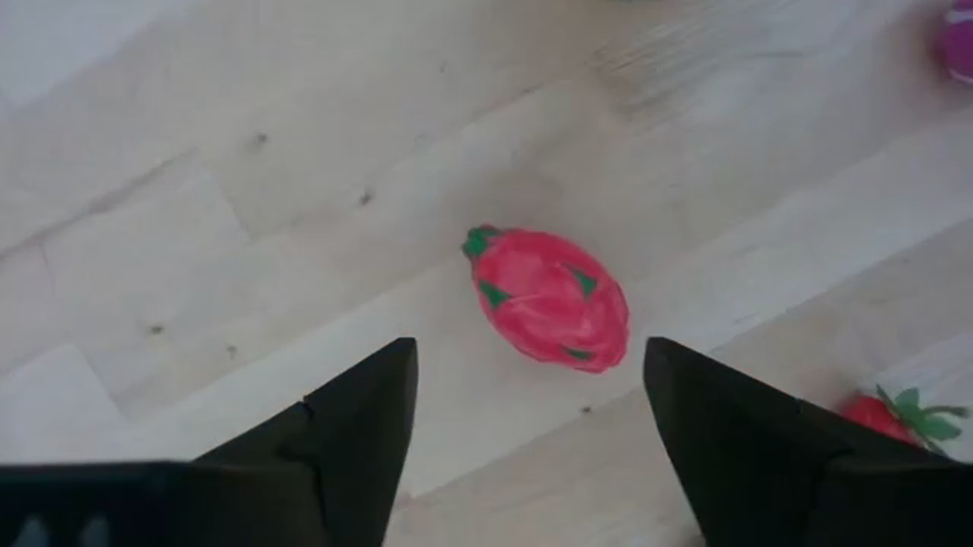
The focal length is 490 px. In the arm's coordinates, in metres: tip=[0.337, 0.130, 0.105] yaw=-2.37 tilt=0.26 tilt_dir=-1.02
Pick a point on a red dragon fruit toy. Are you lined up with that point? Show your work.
Red dragon fruit toy: pixel (549, 298)
Going straight down, the gripper lands at: (507, 311)
Gap right in the picture ≈ 0.015 m
Gap up in the picture ≈ 0.005 m
Picture right, in the arm's axes = (cos(yaw), sin(yaw)) = (cos(-2.37), sin(-2.37)) = (-0.717, -0.697)
Picture up, in the arm's axes = (-sin(yaw), cos(yaw)) = (0.697, -0.717)
Move = gap right * picture right + gap up * picture up = 0.015 * (-0.717, -0.697) + 0.005 * (0.697, -0.717) = (-0.007, -0.014) m
Goal = tip + move = (0.337, 0.130) + (-0.007, -0.014) = (0.330, 0.116) m
Length of the move = sqrt((-0.007)^2 + (-0.014)^2) = 0.016 m
Lined up (within 0.02 m)? 0.016 < 0.02, so yes
